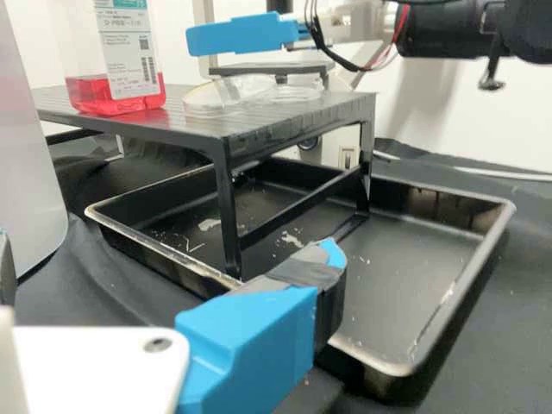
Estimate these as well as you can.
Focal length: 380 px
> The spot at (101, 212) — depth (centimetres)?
~42.6 centimetres
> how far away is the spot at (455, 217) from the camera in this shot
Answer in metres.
~0.420 metres
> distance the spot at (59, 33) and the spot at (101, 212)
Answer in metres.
~0.178 metres
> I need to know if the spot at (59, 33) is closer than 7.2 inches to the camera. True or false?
false
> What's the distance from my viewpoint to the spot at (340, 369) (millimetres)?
~240 millimetres
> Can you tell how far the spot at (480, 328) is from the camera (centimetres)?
~29.1 centimetres
